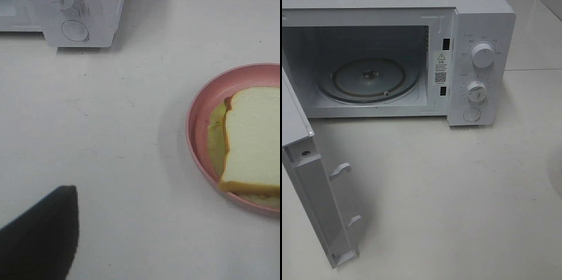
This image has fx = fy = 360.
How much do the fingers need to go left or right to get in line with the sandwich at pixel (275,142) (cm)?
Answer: Right 10.0 cm
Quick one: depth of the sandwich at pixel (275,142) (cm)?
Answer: 36.6 cm
